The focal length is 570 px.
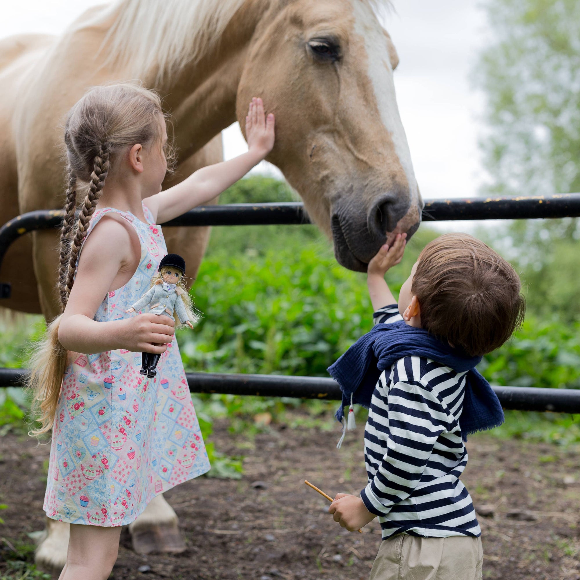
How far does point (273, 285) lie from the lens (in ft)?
19.1

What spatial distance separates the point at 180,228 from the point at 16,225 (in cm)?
70

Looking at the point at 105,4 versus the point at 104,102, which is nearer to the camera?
the point at 104,102

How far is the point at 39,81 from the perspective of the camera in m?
2.27

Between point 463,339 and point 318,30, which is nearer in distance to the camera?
point 463,339

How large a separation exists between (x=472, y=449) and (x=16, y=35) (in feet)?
12.5

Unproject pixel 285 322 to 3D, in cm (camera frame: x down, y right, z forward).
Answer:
(28, -4, 493)

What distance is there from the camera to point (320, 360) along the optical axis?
4.61 m

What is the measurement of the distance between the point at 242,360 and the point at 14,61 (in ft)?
8.76

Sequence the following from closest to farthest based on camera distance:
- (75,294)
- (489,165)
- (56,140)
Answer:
(75,294)
(56,140)
(489,165)

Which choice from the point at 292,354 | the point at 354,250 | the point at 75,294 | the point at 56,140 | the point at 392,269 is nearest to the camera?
the point at 75,294

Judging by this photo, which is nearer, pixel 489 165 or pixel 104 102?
pixel 104 102

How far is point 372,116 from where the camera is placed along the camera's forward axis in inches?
66.2

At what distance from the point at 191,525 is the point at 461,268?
1.84 metres

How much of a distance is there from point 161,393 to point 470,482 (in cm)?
229

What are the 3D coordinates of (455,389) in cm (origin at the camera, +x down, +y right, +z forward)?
(20, 34, 117)

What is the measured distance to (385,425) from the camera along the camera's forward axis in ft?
3.82

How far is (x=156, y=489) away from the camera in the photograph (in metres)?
1.33

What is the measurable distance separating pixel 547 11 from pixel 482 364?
14.4m

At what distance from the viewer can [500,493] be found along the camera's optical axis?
289 cm

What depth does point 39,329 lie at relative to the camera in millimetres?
2049

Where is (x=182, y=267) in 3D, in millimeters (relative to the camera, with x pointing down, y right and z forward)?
(-40, -192, 1019)

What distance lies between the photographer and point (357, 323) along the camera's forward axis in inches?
188
